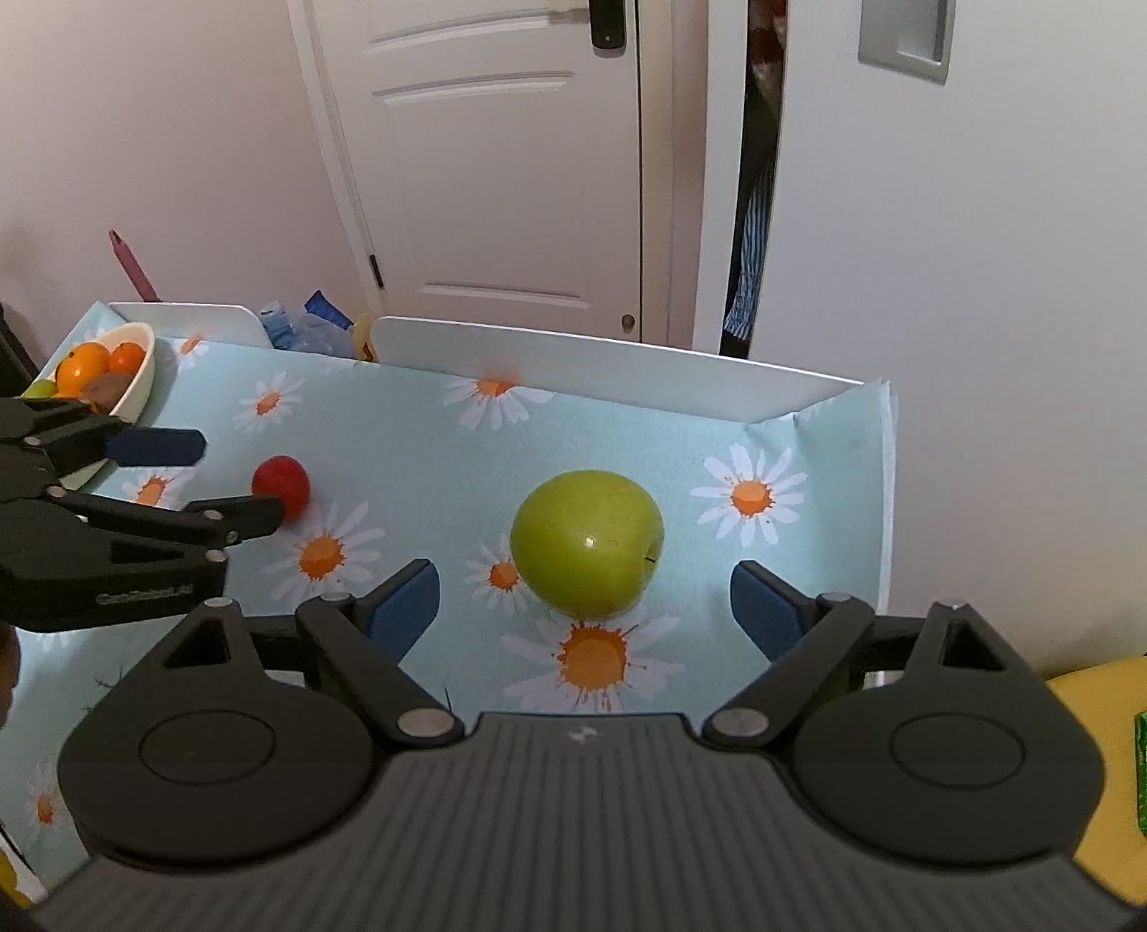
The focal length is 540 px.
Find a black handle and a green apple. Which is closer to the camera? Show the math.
Black handle: pixel (607, 14), depth ≈ 76.5 cm
Green apple: pixel (587, 535), depth ≈ 17.7 cm
Comparison: 17.7 < 76.5
Closer: green apple
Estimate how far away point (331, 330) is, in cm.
103.3
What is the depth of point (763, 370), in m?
0.241
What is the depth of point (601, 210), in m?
1.119
